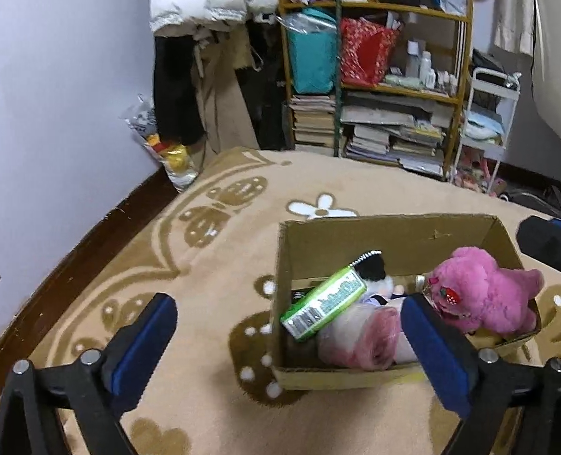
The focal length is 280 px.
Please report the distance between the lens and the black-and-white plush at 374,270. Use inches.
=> ~11.3 inches
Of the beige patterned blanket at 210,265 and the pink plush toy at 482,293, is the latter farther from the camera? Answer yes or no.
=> no
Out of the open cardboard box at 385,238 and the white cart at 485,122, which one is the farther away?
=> the white cart
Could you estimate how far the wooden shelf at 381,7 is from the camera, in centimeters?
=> ~70.1 centimeters
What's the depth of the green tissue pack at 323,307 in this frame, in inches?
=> ~9.4 inches
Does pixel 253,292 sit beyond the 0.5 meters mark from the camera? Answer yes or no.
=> no
